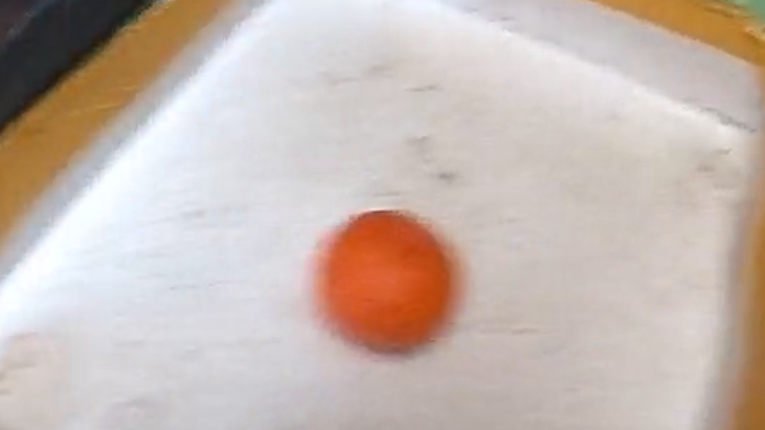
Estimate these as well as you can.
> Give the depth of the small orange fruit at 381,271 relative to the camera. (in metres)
Around 0.198 m.
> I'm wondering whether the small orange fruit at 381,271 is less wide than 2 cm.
No.
